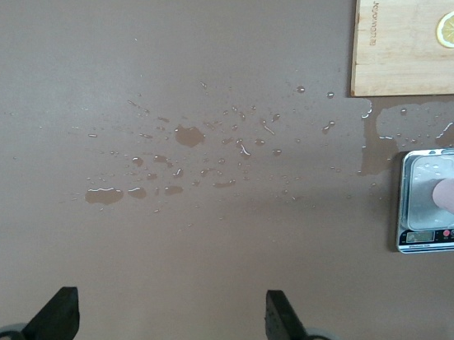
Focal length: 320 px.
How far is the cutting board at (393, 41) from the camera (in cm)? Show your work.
True span ≈ 14.2 cm
Endpoints: (354, 41), (437, 41)
Span in the image = 437 − 354 = 83 px
Depth = focal length × true span / span in the image = 320 × 14.2 / 83 = 54.7 cm
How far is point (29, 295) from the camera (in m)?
0.659
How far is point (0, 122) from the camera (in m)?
0.583
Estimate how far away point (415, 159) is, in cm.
57.5
